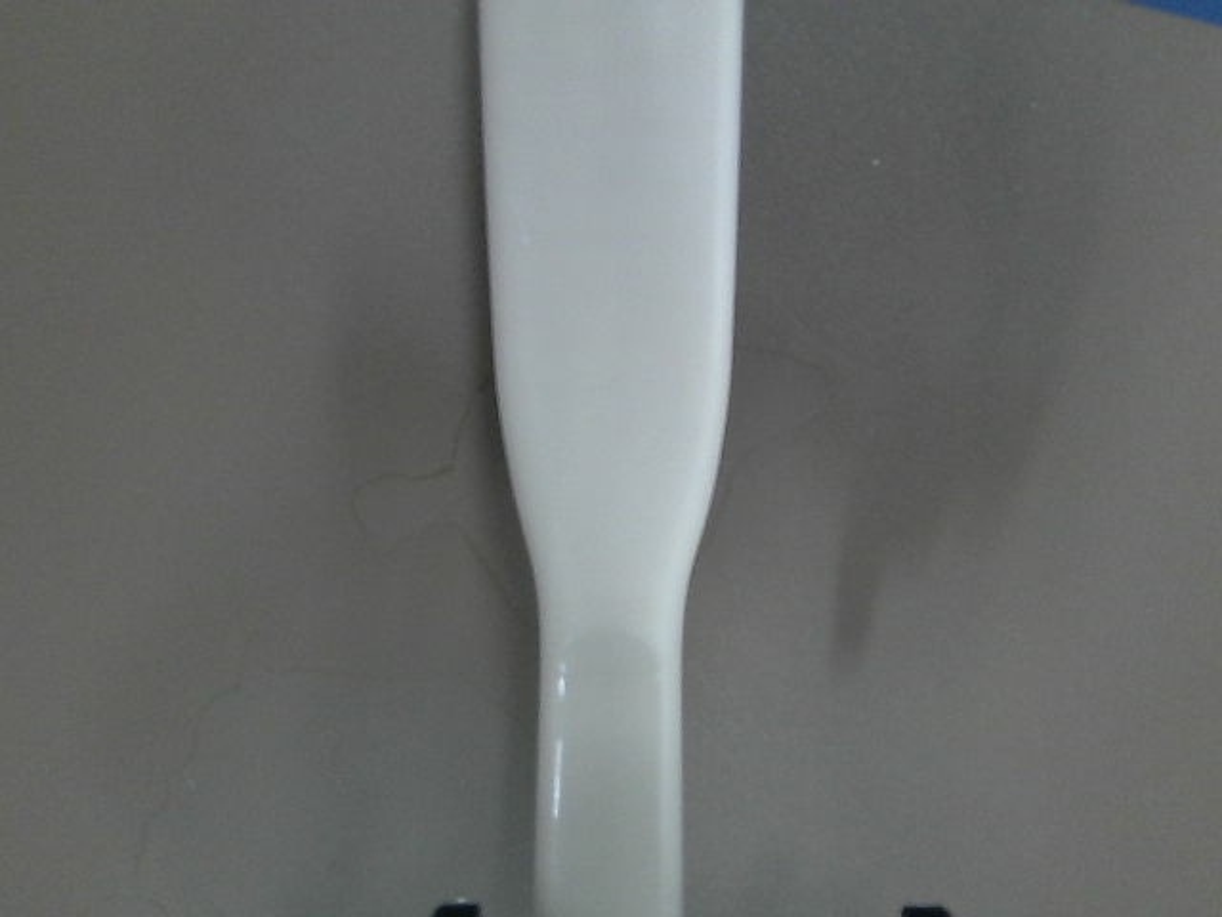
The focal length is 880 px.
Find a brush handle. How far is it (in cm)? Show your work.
Pixel: (608, 94)
Opposite edges: (508, 458), (716, 458)
Apparent size = 716 - 508 = 208 px
Real size ~ 4.2 cm
Distance = focal length * real size / apparent size = 880 * 4.2 / 208 = 17.8 cm
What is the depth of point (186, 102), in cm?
18.4
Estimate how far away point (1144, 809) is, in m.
0.213
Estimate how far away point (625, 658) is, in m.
0.182
